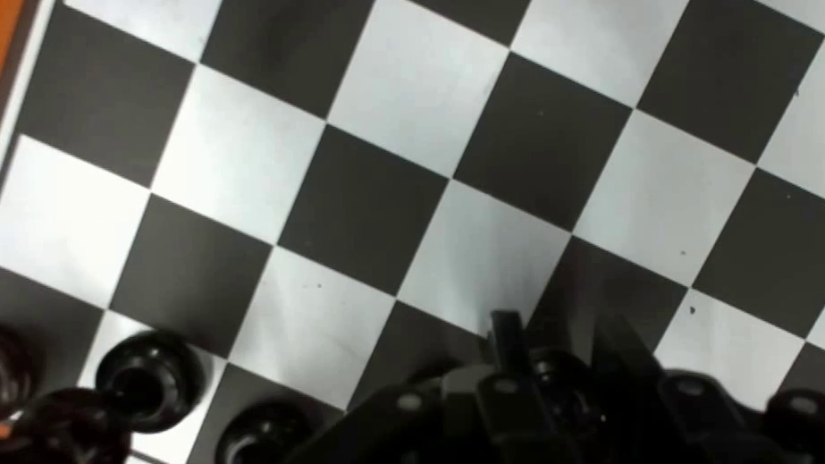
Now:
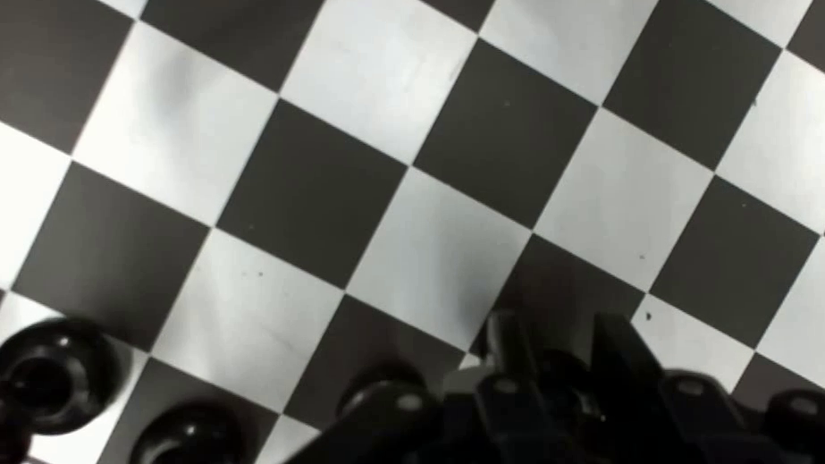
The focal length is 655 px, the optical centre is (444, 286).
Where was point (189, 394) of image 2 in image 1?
[263, 395]
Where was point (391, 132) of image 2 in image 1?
[431, 148]
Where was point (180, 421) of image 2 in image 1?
[257, 419]
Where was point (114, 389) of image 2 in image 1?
[199, 392]
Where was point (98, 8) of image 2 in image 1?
[163, 55]
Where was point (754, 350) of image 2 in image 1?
[805, 340]
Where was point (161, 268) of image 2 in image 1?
[232, 284]
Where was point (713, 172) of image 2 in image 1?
[755, 165]
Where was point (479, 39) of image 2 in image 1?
[511, 53]
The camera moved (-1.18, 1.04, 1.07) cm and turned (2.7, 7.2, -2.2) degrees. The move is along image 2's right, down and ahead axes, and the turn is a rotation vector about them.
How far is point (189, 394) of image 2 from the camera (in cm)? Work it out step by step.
Same point in image 1: (263, 395)
Lens distortion: small
Corrected for the turn = (263, 395) rotated by (-2.7, -7.2, 2.2) degrees = (164, 424)
Parallax in y = 424 − 394 = 30 px
Pixels from centre = 424 − 286 = 138 px
Depth = (focal length × move down − pixels from centre × move ahead) / parallax = (655 × 1.04 − 138 × 1.07) / 30 = (681.2 − 147.66) / 30 = 533.54 / 30 = 17.8 cm
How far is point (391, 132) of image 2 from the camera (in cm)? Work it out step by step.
Same point in image 1: (431, 148)
Lens distortion: small
Corrected for the turn = (431, 148) rotated by (-2.7, -7.2, 2.2) degrees = (353, 177)
Parallax in y = 177 − 132 = 45 px
Pixels from centre = 177 − 286 = -109 px
Depth = (focal length × move down − pixels from centre × move ahead) / parallax = (655 × 1.04 − (-109) × 1.07) / 45 = (681.2 − (-116.63)) / 45 = 797.83 / 45 = 17.7 cm
